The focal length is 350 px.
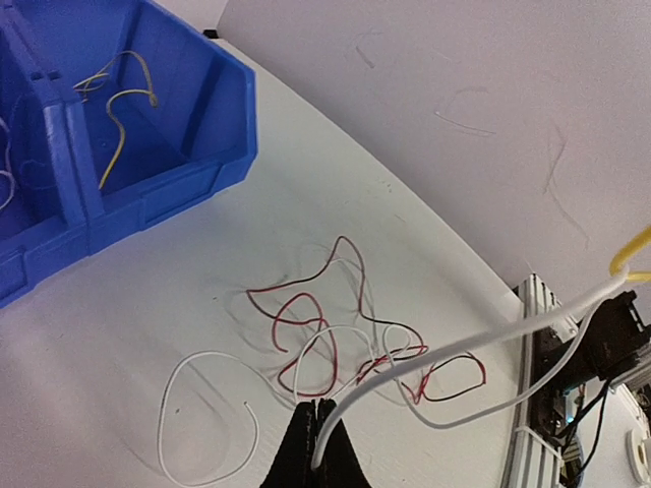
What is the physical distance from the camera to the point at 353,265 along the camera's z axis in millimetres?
335

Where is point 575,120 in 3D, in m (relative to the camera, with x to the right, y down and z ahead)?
(0.368, -0.167, 0.377)

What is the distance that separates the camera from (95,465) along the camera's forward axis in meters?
0.130

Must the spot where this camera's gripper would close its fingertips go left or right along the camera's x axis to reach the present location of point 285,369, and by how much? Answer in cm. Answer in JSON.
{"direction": "left", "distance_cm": 2.1}

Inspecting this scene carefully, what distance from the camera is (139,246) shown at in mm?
231

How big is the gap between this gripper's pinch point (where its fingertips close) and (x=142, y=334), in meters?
0.148

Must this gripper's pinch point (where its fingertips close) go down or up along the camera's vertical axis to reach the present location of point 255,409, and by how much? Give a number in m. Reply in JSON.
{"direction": "down", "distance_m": 0.056}

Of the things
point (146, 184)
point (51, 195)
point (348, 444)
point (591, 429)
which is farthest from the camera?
point (591, 429)

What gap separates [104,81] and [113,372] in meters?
0.317

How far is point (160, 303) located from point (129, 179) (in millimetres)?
116

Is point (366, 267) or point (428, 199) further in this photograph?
point (428, 199)

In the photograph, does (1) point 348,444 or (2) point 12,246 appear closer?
(1) point 348,444

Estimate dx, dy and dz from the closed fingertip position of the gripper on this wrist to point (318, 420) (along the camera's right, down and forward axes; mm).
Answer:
(1, -7, -14)

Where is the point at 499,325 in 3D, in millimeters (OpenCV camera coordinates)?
(241, 115, 401)

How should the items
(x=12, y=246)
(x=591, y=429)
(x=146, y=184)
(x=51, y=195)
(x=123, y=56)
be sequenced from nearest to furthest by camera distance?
(x=12, y=246), (x=51, y=195), (x=146, y=184), (x=123, y=56), (x=591, y=429)

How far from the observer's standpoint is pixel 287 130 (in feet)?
1.451

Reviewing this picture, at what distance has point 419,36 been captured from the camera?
0.438m

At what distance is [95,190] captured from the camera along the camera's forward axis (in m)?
0.160

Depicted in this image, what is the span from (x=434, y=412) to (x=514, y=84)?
433 millimetres

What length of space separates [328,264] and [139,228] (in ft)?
0.557

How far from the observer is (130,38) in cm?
28.5

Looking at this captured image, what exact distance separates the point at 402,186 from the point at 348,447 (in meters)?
0.467

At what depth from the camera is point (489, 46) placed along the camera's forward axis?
0.397 m

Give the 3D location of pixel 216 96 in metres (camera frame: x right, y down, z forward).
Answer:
(-0.081, -0.116, 0.259)

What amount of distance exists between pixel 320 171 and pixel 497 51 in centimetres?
31.1

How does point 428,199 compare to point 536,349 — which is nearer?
point 536,349

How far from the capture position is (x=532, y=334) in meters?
0.404
